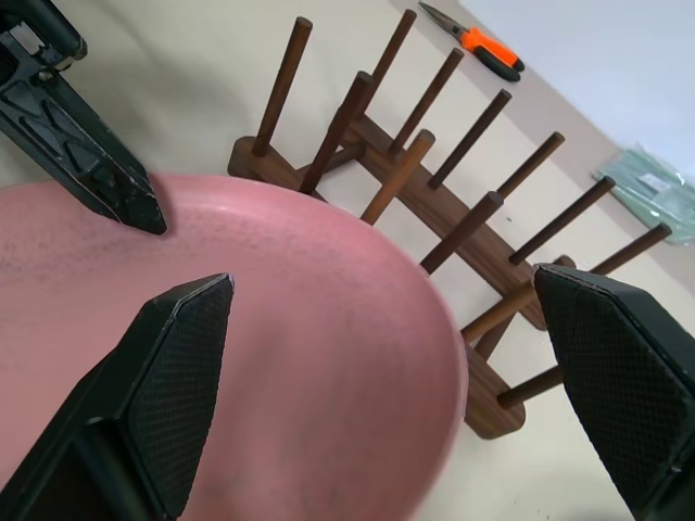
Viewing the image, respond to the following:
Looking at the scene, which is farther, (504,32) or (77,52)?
(504,32)

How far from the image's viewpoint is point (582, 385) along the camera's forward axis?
0.271 feet

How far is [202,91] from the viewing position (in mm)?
281

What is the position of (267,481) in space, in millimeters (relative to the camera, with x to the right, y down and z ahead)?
(-26, 76, 146)

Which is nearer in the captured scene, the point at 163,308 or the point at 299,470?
the point at 163,308

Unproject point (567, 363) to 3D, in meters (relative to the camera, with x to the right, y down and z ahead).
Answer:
(0.047, 0.021, 0.088)

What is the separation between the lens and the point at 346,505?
14.2 cm

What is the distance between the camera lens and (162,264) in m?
0.182

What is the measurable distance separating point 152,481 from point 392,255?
0.517ft

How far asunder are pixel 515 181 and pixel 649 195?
30.0cm

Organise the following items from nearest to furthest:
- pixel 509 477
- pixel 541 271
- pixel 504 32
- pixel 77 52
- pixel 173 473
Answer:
pixel 173 473, pixel 541 271, pixel 77 52, pixel 509 477, pixel 504 32

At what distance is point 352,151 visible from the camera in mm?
298

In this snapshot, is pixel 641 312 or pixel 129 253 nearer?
pixel 641 312

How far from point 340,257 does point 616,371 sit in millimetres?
142

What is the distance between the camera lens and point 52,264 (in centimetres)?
16.1

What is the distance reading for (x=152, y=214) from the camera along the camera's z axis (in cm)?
17.7

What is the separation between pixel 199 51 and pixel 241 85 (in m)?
0.040

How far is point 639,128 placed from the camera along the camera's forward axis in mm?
547

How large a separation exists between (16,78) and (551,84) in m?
0.635

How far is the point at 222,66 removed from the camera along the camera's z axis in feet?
1.001

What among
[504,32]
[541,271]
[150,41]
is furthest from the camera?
[504,32]

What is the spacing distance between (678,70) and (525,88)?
0.548 feet

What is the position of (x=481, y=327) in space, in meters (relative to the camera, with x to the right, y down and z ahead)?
(0.067, 0.032, 0.205)
